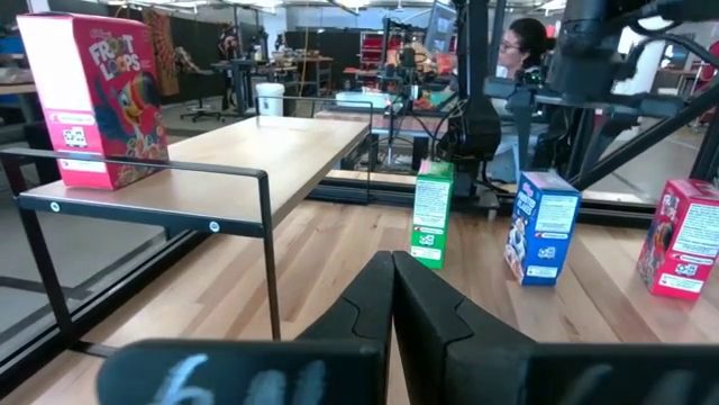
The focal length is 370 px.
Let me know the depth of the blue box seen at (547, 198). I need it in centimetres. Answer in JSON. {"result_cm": 39.6}
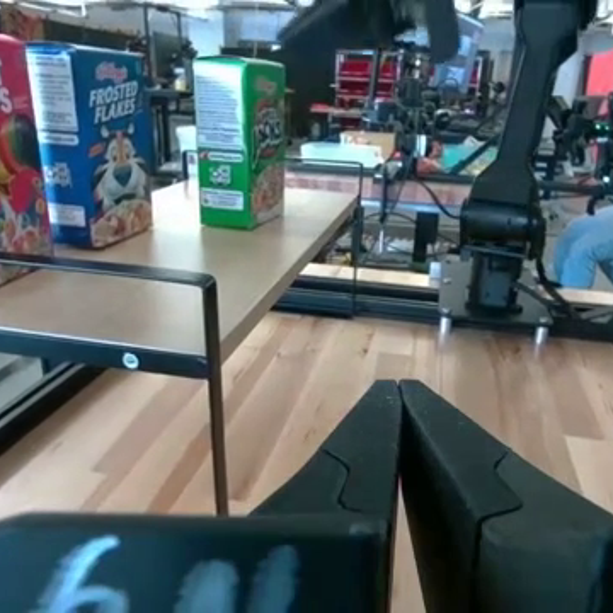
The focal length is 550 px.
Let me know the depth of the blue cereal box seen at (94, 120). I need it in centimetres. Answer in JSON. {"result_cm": 33.3}
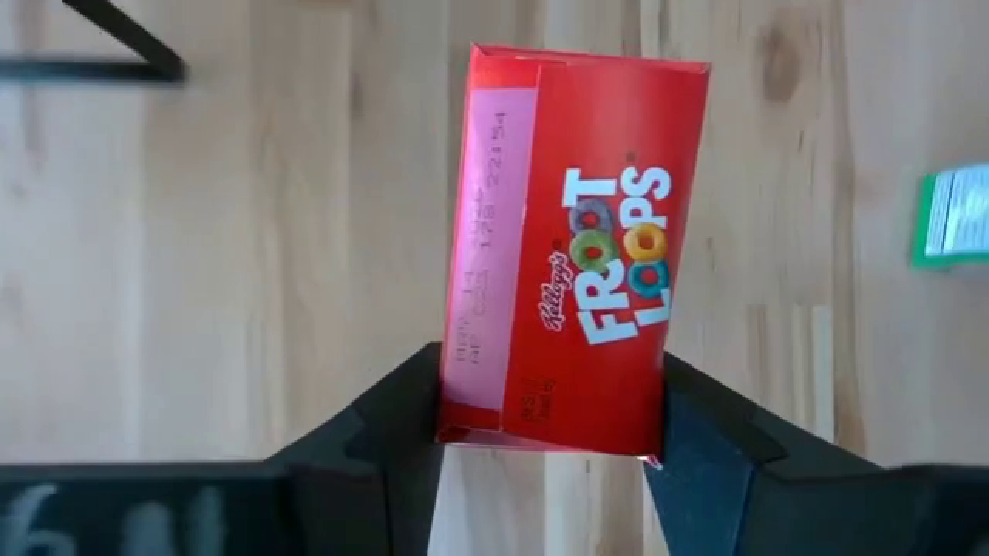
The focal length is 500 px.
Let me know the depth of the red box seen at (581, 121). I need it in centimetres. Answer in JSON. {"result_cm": 7.9}
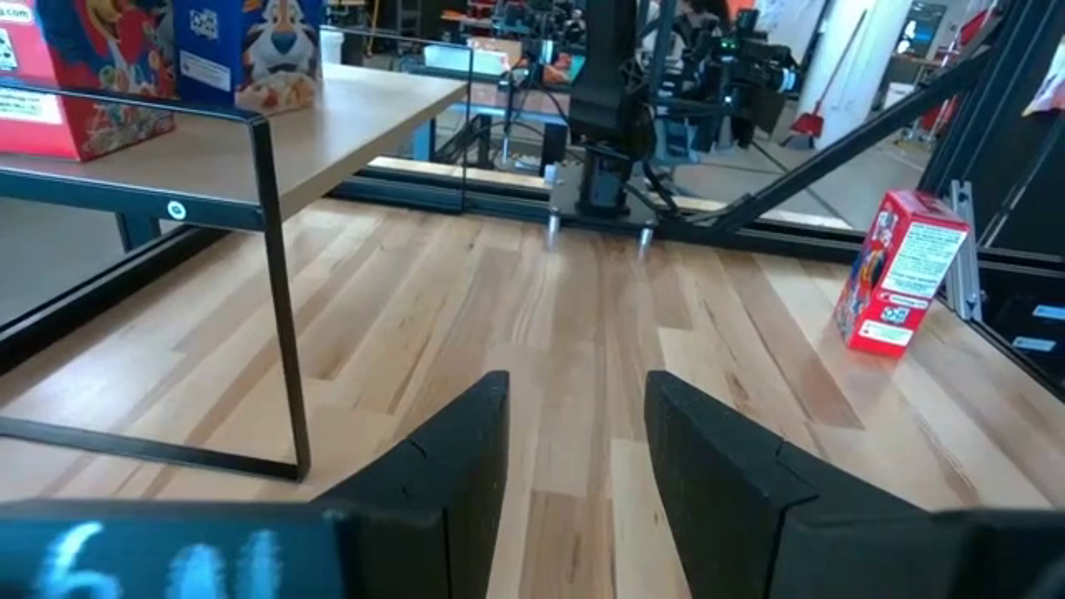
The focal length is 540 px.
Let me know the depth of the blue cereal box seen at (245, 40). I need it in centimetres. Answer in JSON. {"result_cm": 30.8}
